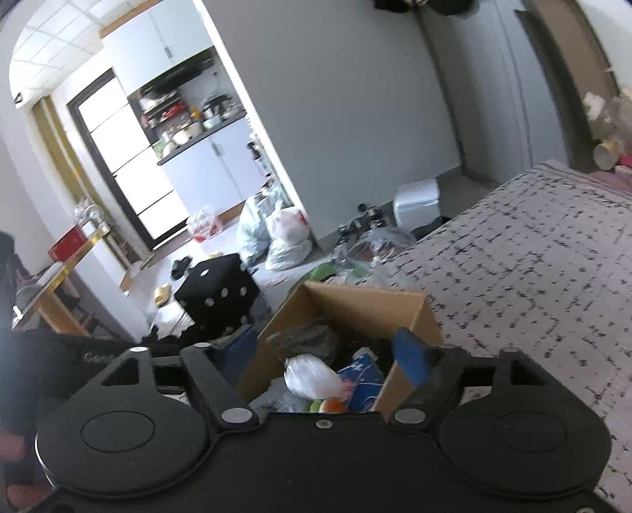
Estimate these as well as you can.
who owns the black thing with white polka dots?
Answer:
can't tell from the photo
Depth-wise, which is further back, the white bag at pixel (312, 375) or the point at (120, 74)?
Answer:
The point at (120, 74).
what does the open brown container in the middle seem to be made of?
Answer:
cardboard
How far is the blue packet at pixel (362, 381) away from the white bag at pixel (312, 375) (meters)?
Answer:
Approximately 0.047 m.
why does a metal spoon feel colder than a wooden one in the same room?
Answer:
metal conducts heat away from your hand faster than wood does.
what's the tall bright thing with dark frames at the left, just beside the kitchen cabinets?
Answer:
door
